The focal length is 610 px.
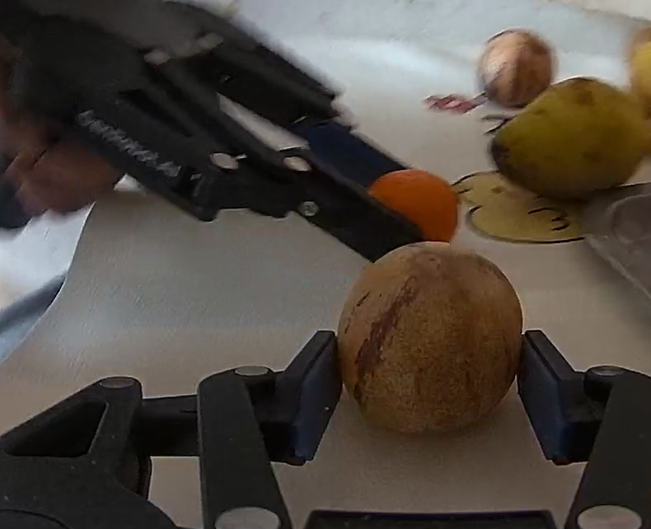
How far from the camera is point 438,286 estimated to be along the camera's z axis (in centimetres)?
12.8

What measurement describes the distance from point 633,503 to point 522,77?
1.049ft

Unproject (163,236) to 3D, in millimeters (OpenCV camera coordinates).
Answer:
(-70, -11, 258)

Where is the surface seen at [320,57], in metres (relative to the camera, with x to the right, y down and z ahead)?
(-0.007, -0.155, 0.448)

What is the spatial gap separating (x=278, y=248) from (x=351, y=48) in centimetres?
27.0

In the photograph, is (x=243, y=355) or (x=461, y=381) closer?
(x=461, y=381)

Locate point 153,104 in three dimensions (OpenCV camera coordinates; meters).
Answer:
(-0.054, -0.047, 0.180)

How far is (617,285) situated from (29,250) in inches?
28.39

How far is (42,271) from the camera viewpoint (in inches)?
29.47

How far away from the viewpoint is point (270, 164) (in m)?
0.183

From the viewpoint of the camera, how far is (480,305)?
0.127 m

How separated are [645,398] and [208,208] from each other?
124 mm

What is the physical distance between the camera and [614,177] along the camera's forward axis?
236 millimetres

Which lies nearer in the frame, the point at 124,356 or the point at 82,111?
the point at 82,111

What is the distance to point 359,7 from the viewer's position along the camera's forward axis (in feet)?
1.546

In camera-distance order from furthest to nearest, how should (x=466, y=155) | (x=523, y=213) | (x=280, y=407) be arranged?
(x=466, y=155) → (x=523, y=213) → (x=280, y=407)

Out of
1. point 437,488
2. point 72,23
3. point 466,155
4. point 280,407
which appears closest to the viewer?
point 280,407

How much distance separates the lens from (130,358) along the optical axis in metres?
0.199

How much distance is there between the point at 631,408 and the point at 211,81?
202mm

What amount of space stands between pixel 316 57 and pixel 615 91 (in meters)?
0.265

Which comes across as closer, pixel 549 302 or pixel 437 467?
pixel 437 467

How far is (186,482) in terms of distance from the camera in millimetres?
143

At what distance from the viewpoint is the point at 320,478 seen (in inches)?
6.17
